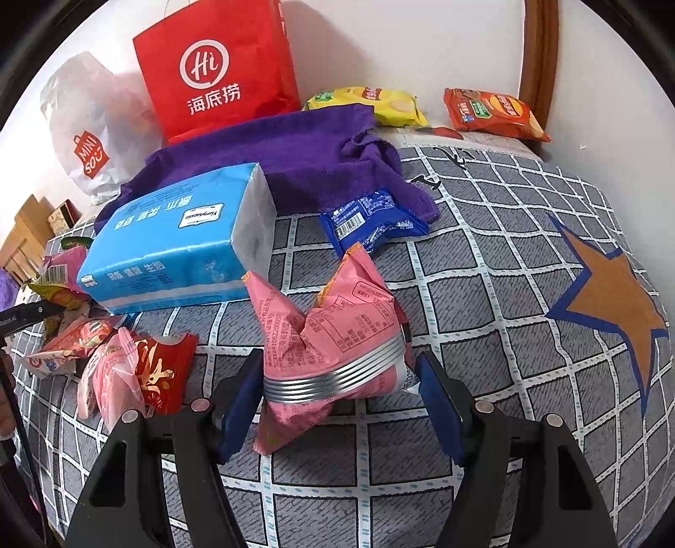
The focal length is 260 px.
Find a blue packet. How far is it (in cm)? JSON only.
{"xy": [371, 219], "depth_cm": 16.5}
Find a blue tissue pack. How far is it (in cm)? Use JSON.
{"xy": [184, 244], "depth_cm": 11.7}
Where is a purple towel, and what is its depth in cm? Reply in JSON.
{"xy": [319, 158], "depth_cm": 25.7}
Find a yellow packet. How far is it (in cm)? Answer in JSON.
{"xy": [397, 109], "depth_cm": 30.8}
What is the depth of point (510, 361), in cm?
11.3
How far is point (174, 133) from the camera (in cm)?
31.5
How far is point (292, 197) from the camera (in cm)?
19.5
